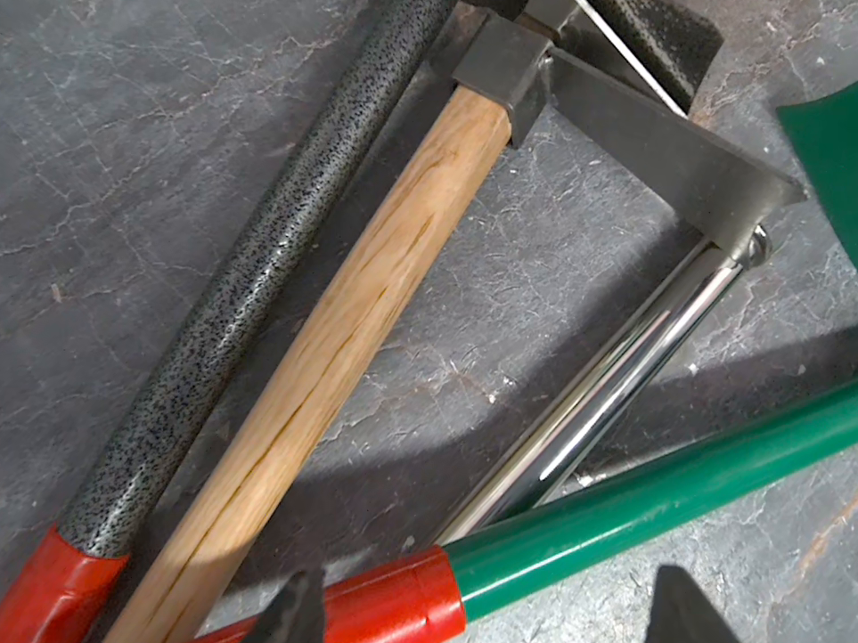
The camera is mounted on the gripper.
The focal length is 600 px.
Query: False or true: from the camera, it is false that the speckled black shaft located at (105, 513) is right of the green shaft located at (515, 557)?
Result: true
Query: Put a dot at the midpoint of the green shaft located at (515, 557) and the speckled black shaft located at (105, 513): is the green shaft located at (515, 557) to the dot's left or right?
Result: right
